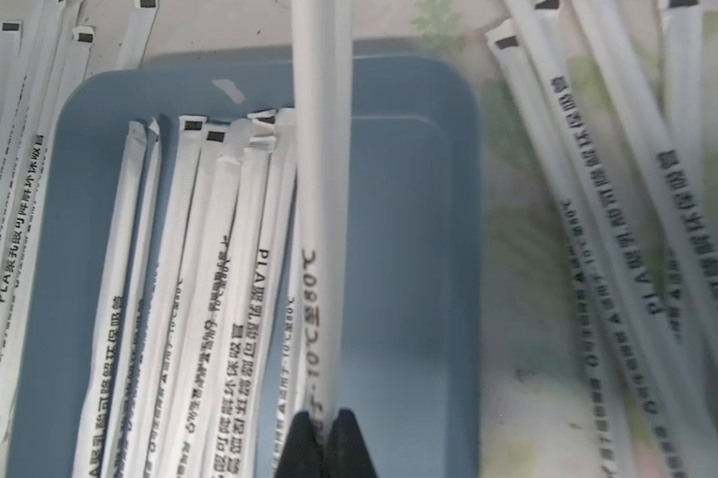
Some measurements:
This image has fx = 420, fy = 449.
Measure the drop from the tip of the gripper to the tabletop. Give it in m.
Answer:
Around 0.095 m
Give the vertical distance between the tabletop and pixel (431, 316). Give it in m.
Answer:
Around 0.000 m
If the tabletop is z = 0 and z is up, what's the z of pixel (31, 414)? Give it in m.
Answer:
Around 0.033 m
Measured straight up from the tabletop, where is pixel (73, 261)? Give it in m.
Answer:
Around 0.024 m
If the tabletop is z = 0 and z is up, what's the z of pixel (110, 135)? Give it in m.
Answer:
Around 0.017 m
